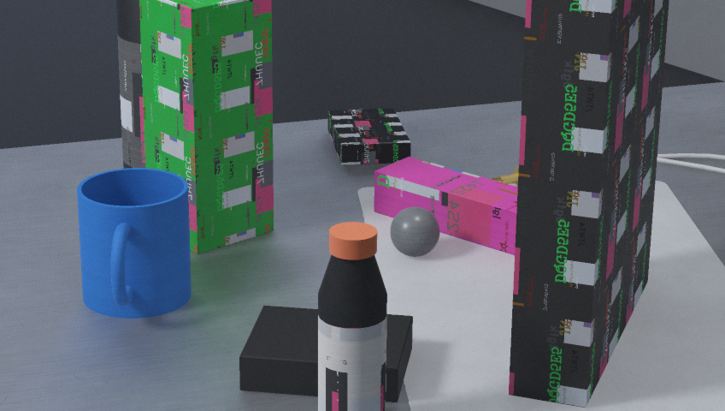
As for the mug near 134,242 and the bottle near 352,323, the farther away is the mug.
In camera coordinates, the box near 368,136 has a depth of 5.3 ft.
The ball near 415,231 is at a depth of 4.5 ft.
